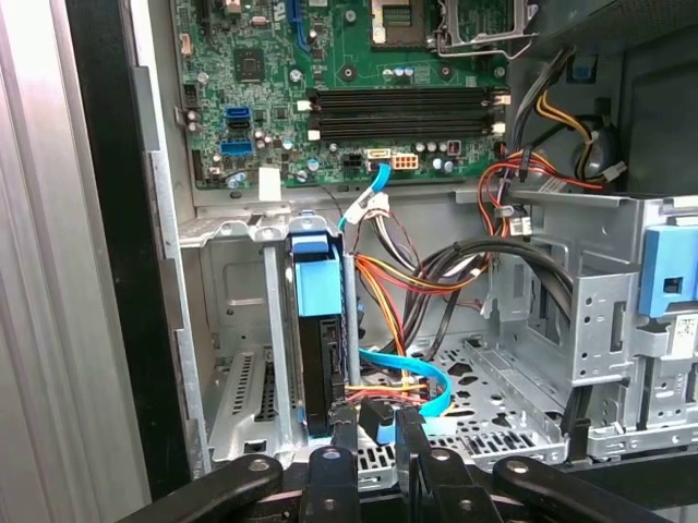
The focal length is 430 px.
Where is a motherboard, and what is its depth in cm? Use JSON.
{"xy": [319, 92], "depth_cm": 31.4}
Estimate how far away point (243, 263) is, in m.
0.356
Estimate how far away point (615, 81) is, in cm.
35.9
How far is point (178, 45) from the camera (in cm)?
30.2
